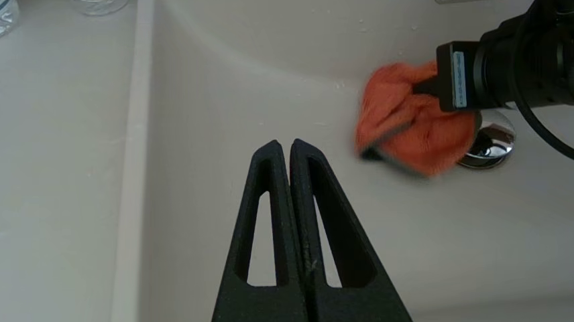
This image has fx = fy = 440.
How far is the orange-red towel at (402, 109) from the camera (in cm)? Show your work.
Physical span ≈ 9.9 cm
Edges: (363, 97), (474, 133)
Span in pixels = √((474 - 363)² + (133 - 97)²) = 117 px
Distance from the camera = focal length × physical span / span in pixels = 440 × 9.9 / 117 = 37.2 cm
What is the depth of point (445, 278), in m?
0.350
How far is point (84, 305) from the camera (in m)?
0.294
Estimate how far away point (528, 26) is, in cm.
27.0
